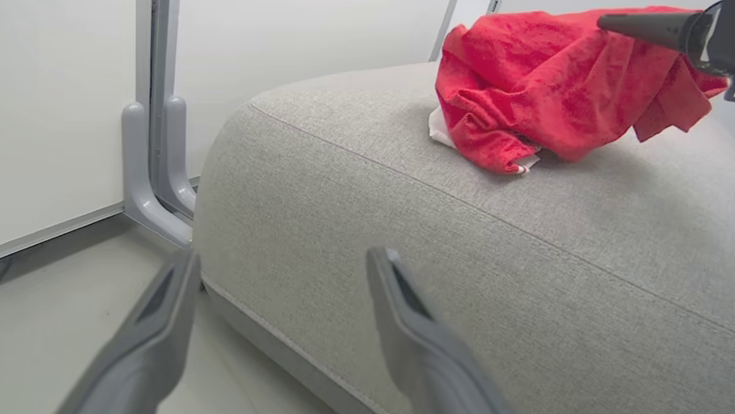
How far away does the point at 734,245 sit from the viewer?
14.05 inches

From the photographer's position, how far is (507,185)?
14.53 inches

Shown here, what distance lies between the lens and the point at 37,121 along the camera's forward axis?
0.502m

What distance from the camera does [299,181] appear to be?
1.339 ft

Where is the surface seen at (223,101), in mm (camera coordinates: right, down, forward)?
(-262, -193, 789)

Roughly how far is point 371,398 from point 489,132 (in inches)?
10.34

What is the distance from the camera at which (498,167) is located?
0.363 meters

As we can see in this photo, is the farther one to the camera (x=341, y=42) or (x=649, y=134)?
(x=341, y=42)

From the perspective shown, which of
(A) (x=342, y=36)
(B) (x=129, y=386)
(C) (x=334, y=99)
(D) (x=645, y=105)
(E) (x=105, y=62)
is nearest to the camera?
(B) (x=129, y=386)

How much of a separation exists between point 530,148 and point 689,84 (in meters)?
0.116

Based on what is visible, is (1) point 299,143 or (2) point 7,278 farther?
(2) point 7,278

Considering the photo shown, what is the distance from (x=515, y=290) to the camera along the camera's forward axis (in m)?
0.333

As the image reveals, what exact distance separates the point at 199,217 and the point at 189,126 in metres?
0.304

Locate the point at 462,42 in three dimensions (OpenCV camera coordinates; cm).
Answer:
(8.3, -14.6, 41.7)

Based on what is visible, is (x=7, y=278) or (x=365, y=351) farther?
(x=7, y=278)

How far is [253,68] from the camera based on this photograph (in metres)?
0.820

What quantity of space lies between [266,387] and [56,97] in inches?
18.10

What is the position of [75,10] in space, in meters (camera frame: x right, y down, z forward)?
(-0.350, -0.240, 0.492)

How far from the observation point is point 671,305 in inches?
12.10

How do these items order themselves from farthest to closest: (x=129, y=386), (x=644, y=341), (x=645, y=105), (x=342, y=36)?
(x=342, y=36) > (x=645, y=105) > (x=644, y=341) > (x=129, y=386)

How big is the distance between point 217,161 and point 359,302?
219 mm

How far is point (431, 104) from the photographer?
1.561ft

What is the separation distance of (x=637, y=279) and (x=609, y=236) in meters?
0.035
